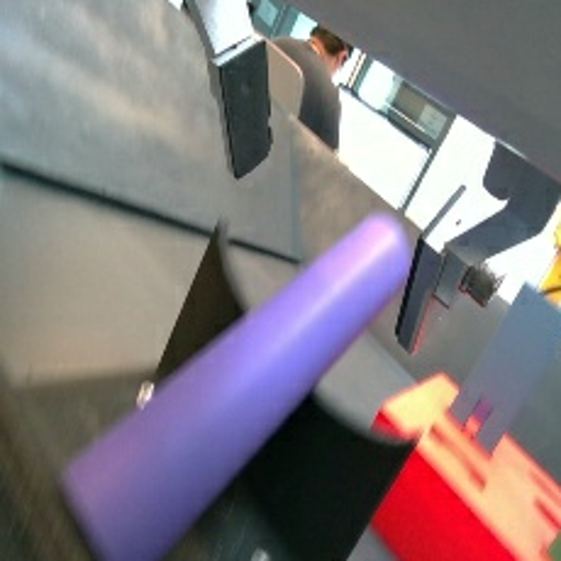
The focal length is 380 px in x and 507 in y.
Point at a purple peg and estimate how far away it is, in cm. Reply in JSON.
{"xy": [135, 491], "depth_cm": 9.8}
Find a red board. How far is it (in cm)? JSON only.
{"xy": [474, 530], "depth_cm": 20.3}
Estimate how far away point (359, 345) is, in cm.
51.0
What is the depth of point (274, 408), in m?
0.128
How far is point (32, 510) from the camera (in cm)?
8.4
